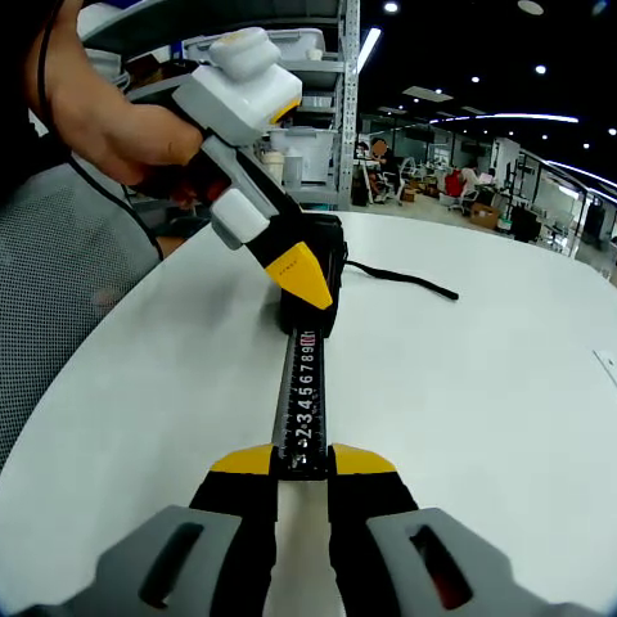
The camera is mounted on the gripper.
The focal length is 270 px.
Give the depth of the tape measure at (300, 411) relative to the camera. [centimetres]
around 13.9 centimetres
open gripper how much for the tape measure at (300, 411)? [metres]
around 0.025 metres
